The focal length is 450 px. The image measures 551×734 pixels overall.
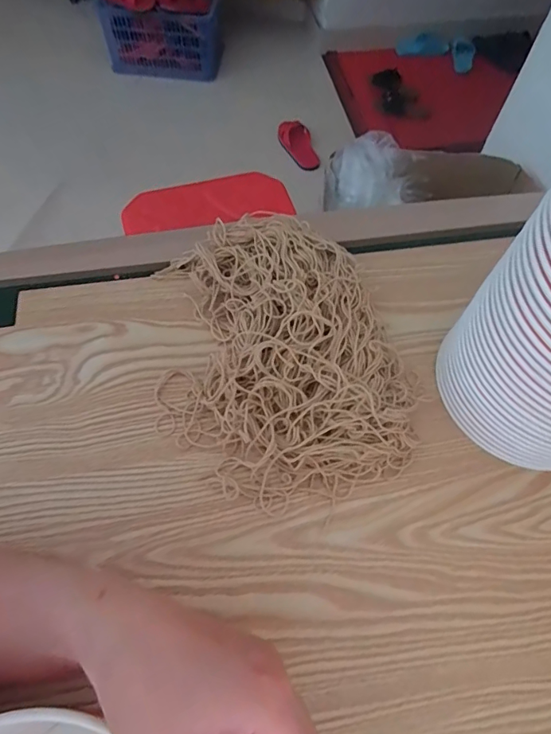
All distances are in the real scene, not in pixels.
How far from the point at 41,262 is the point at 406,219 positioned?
1.353 ft

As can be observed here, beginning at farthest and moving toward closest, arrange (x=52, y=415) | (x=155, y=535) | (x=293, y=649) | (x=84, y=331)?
(x=84, y=331), (x=52, y=415), (x=155, y=535), (x=293, y=649)

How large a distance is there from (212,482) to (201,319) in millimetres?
159

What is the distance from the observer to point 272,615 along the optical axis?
0.33 m

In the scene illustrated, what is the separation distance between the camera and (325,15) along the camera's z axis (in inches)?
72.35

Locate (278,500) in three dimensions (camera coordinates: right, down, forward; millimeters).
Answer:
(2, 109, 371)

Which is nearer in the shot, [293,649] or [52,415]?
[293,649]

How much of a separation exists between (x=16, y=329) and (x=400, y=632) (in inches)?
16.84

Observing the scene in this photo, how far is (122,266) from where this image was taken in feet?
1.59

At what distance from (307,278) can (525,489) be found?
0.26 metres

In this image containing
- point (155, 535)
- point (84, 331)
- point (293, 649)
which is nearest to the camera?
point (293, 649)

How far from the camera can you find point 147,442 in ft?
1.29

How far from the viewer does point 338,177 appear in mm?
824

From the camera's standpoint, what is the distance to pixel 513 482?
0.38 metres

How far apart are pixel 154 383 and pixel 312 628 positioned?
0.783ft

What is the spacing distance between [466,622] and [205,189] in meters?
0.71

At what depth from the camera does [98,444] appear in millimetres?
390

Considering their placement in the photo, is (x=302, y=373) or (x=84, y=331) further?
(x=84, y=331)

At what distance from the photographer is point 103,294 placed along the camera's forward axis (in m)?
0.46

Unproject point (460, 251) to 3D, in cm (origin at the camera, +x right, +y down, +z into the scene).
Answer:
(20.1, -12.6, 49.4)

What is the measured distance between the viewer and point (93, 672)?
18.9 centimetres

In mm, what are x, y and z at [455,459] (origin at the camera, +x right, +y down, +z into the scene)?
(155, 80, 391)

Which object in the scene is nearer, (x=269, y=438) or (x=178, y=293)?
(x=269, y=438)
